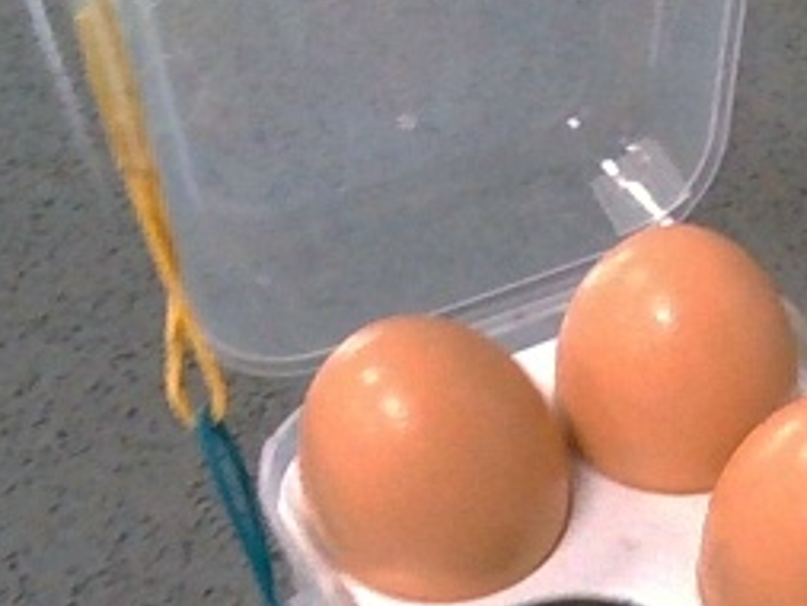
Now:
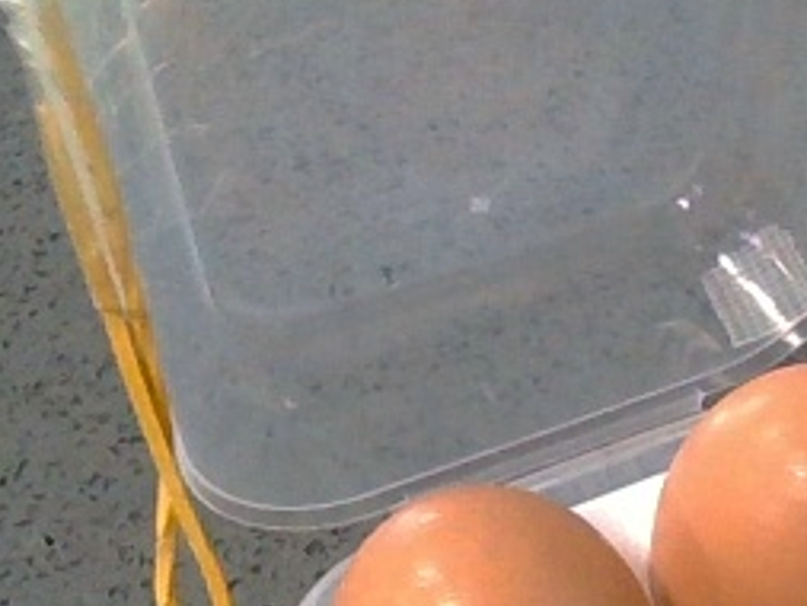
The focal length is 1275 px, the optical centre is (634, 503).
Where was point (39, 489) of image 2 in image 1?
[51, 397]
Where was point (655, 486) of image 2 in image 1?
[556, 335]
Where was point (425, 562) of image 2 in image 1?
[371, 368]
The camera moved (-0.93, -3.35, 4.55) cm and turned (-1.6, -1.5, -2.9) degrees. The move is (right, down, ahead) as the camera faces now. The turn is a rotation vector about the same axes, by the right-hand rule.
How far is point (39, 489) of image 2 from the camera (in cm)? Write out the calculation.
In image 1: (51, 397)
Lens distortion: small
Without the rotation = (51, 397) rotated by (1.6, 1.5, 2.9) degrees = (96, 334)
Disparity in y = 334 - 489 = -155 px
Pixels from centre = 334 - 503 = -169 px
Depth = (focal length × move down - pixels from centre × move ahead) / disparity = (1275 × (-3.35) - (-169) × 4.55) / (-155) = (-4271.25 - (-768.95)) / (-155) = -3502.3 / (-155) = 22.6 cm
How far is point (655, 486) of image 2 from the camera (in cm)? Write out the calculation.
In image 1: (556, 335)
Lens distortion: small
Without the rotation = (556, 335) rotated by (1.6, 1.5, 2.9) degrees = (599, 296)
Disparity in y = 296 - 486 = -190 px
Pixels from centre = 296 - 503 = -207 px
Depth = (focal length × move down - pixels from centre × move ahead) / disparity = (1275 × (-3.35) - (-207) × 4.55) / (-190) = (-4271.25 - (-941.85)) / (-190) = -3329.4 / (-190) = 17.5 cm
